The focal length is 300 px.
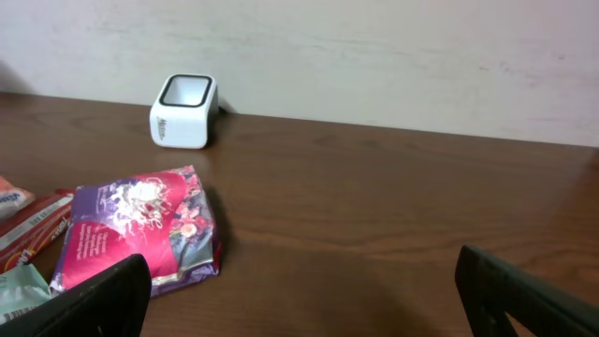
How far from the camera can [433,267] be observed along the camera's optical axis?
313 millimetres

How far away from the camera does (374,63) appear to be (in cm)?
55.1

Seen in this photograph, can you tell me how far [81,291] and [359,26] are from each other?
550mm

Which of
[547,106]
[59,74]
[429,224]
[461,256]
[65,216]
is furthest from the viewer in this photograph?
[59,74]

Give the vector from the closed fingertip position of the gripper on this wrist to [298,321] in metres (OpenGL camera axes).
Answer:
(0.001, -0.095, -0.159)

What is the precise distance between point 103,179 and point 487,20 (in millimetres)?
640

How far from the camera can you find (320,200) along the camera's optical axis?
1.302 feet

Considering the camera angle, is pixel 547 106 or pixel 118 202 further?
pixel 547 106

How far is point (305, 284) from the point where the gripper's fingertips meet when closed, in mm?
206

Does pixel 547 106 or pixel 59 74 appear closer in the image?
pixel 547 106

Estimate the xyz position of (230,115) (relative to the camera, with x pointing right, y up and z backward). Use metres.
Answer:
(-0.133, 0.104, -0.613)

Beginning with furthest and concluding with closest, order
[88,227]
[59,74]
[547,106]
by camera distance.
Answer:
[59,74]
[547,106]
[88,227]

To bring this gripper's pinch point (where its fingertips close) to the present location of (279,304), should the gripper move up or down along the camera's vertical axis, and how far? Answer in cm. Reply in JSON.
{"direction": "down", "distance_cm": 8.6}

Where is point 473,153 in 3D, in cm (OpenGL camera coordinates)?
(31.8, 2.4, -54.4)

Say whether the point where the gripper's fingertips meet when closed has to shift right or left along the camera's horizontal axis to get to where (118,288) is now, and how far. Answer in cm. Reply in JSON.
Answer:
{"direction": "left", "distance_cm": 4.7}

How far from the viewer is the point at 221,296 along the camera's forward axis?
0.268 meters

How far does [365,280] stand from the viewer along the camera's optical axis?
11.56 inches

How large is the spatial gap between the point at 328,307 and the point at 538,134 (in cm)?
59.4

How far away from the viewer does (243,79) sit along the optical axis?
0.585m

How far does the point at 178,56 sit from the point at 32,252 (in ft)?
1.337

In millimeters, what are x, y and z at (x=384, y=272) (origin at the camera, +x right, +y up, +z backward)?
(88, -106, -303)

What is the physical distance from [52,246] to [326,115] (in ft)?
1.547

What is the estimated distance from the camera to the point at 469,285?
89 millimetres

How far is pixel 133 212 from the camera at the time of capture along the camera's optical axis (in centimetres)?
26.1

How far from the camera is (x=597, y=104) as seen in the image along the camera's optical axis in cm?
56.0

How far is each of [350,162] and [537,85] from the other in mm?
388
